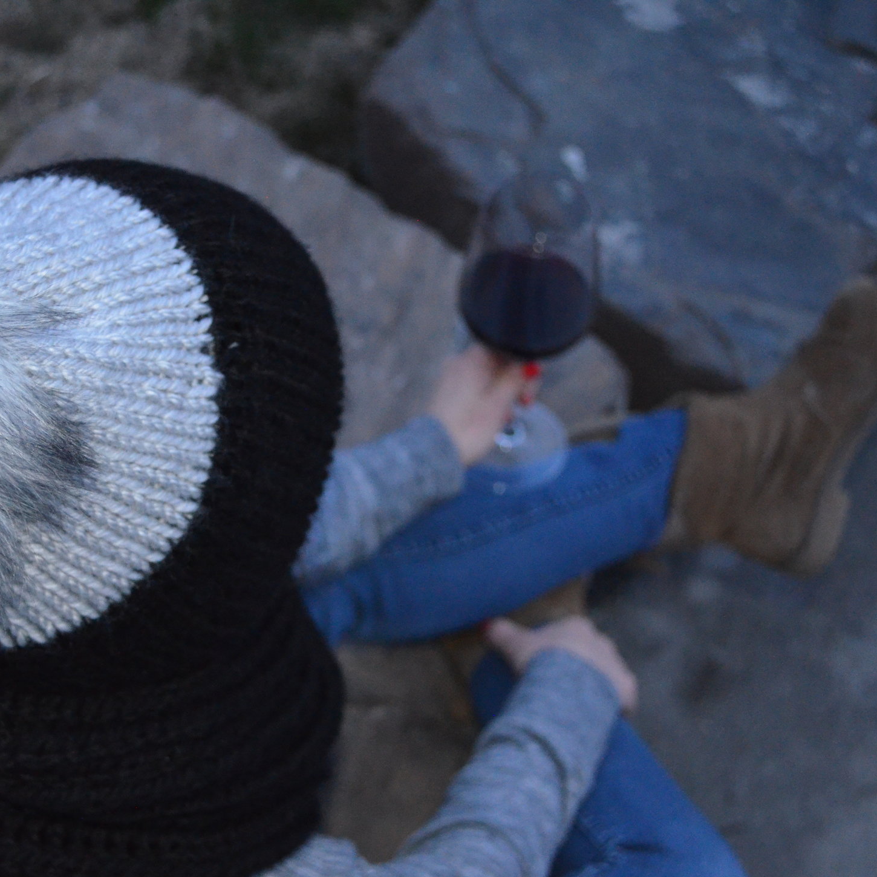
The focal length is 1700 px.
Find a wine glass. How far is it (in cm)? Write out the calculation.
Position in the image: (530, 306)
Endpoints: (518, 487), (542, 161)
Size in pixels = √((542 - 518)² + (487 - 161)²) = 327 px
Actual size ≈ 19.6 cm
Depth = focal length × actual size / size in pixels = 1700 × 19.6 / 327 = 101.9 cm
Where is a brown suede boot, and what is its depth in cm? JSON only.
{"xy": [790, 441], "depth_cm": 114.5}
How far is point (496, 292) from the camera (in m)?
1.02
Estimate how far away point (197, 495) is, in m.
0.71
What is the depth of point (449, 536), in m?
1.07
